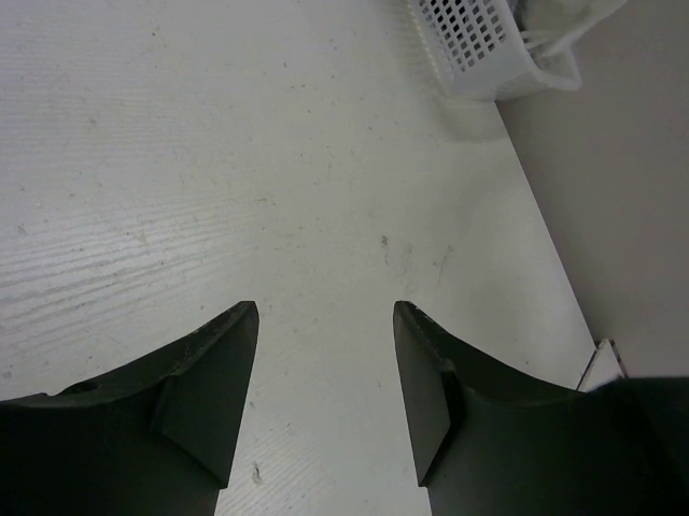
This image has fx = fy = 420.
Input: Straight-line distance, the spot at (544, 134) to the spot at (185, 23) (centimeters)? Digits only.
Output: 55.8
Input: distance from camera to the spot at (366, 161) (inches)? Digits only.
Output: 14.3
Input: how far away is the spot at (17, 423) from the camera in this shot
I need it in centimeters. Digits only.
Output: 4.4
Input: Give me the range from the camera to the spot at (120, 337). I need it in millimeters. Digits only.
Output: 196
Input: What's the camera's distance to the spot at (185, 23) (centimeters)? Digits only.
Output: 27.2
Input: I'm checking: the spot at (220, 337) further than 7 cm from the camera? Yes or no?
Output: Yes
